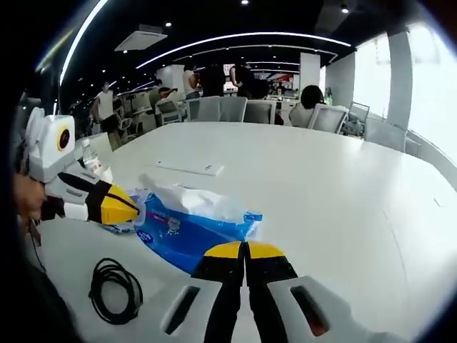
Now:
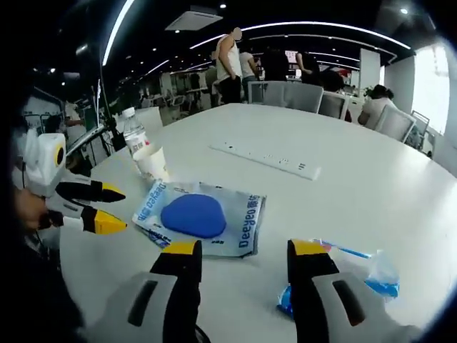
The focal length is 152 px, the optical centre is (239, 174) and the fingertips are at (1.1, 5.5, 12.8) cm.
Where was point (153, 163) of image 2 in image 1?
[105, 177]
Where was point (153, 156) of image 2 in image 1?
[104, 172]
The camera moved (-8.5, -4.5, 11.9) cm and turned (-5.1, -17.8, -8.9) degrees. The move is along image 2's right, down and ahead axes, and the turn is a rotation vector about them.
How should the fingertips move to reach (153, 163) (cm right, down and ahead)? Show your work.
Match in image 1: (105, 177)
Lens distortion: too large to triangulate
Depth ≈ 26.1 cm
Right of the camera ≈ -17.0 cm
Down from the camera ≈ -2.3 cm
From the fingertips = (right, down, depth) − fingertips = (-17.0, -2.3, 26.1) − (1.1, 5.5, 12.8) = (-18.1, -7.8, 13.3) cm
Would closing now pinch that exact spot? no
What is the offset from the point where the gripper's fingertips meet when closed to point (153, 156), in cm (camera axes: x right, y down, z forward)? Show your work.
Match in image 1: (104, 172)
Lens distortion: too large to triangulate
Depth ≈ 25.5 cm
Right of the camera ≈ -16.7 cm
Down from the camera ≈ -3.6 cm
From the fingertips = (right, down, depth) − fingertips = (-16.7, -3.6, 25.5) − (1.1, 5.5, 12.8) = (-17.8, -9.1, 12.7) cm
Would closing now pinch that exact spot? no
